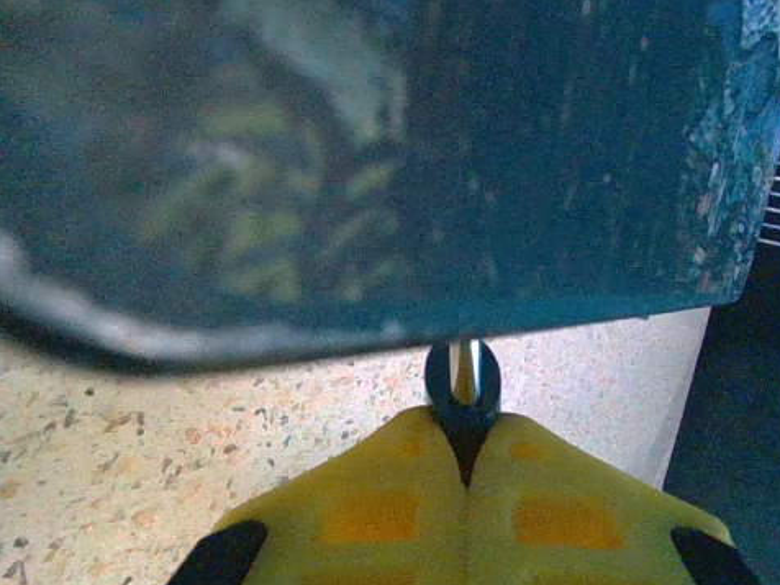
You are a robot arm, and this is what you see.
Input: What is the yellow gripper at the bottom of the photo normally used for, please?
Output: It is normally used for grasping and holding objects.
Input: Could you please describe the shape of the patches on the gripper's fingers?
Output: Roughly rectangular
Input: How far are the tips of the gripper jaws from the point near (x=462, y=385)? Give it in cm. Leave out the unit.
Output: 1.2
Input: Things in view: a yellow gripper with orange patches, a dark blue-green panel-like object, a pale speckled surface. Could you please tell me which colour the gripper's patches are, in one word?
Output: Orange
